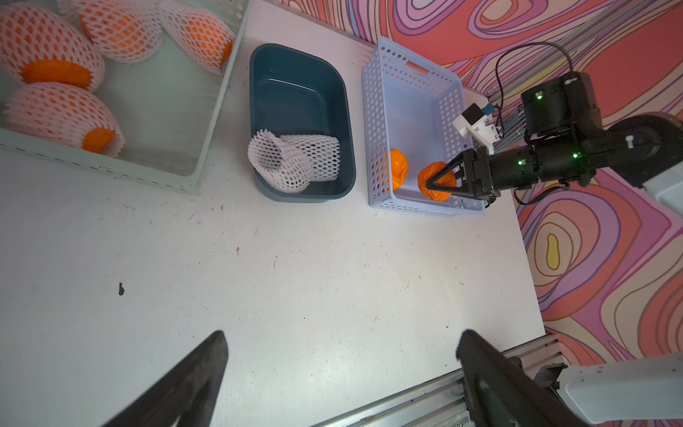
If this photo were mirrored horizontally, on which side of the gripper would the orange near (x=399, y=162) appear, right or left?
Left
As seen from the camera, a string stretched from the gripper to the orange near (x=399, y=162) would run in which direction, left or right?
Right
